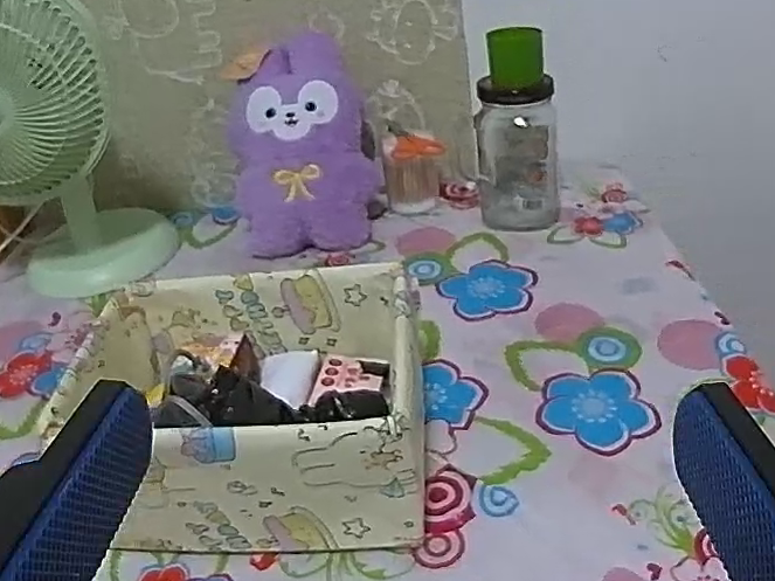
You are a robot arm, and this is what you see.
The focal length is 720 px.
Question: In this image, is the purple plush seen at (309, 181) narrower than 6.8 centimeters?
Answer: nope

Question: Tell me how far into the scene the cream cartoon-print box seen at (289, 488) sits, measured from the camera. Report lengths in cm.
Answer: Depth: 33.7 centimeters.

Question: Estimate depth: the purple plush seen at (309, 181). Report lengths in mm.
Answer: 680 millimeters or so.

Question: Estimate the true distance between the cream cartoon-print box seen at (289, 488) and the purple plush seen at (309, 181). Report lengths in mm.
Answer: It comes to 380 millimeters.

